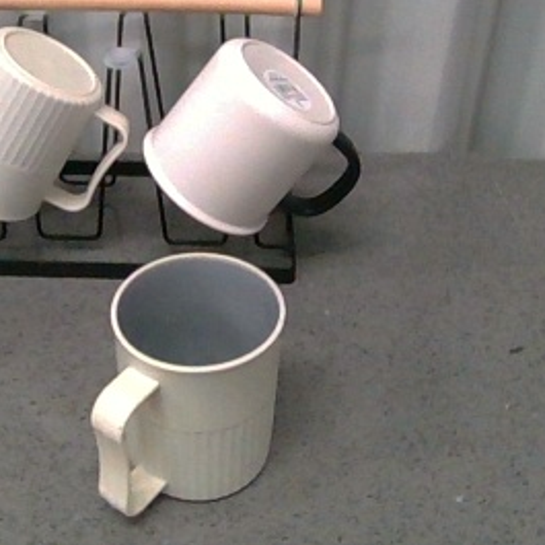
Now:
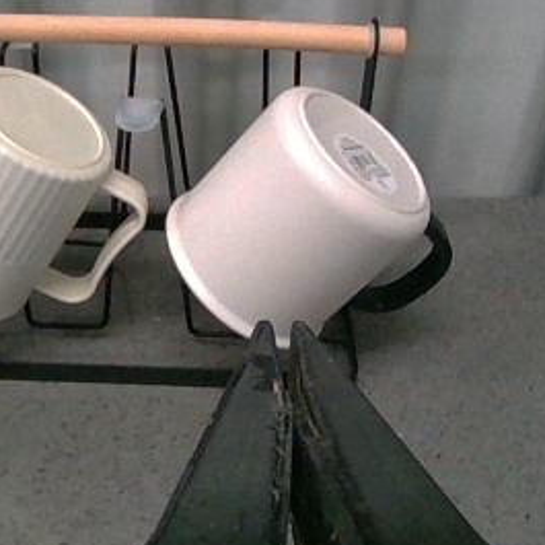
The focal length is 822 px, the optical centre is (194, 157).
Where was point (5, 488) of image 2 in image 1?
[21, 344]
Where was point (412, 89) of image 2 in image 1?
[356, 64]
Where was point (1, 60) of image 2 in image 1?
[19, 25]
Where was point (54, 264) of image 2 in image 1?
[60, 188]
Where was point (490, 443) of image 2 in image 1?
[396, 316]
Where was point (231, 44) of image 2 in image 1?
[192, 9]
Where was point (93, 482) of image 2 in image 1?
[88, 340]
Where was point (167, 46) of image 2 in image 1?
[145, 13]
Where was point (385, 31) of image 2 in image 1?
out of view
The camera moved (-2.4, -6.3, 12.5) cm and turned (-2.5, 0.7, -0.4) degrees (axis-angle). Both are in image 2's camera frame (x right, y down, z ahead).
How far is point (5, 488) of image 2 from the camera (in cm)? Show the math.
In image 1: (21, 344)
Lens distortion: small
Corrected for the turn = (21, 344) rotated by (2.5, -0.7, 0.4) degrees = (11, 306)
Disparity in y = 306 - 488 = -182 px
Pixels from centre = 306 - 157 = 149 px
Depth = (focal length * move down - pixels from centre * move ahead) / disparity = (822 * (-6.3) - 149 * 12.5) / (-182) = (-5178.6 - 1862.5) / (-182) = -7041.1 / (-182) = 38.7 cm
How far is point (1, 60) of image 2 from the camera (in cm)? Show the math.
In image 1: (19, 25)
Lens distortion: small
Corrected for the turn = (19, 25) rotated by (2.5, -0.7, 0.4) degrees = (8, -14)
Disparity in y = -14 - 60 = -74 px
Pixels from centre = -14 - 157 = -171 px
Depth = (focal length * move down - pixels from centre * move ahead) / disparity = (822 * (-6.3) - (-171) * 12.5) / (-74) = (-5178.6 - (-2137.5)) / (-74) = -3041.1 / (-74) = 41.1 cm
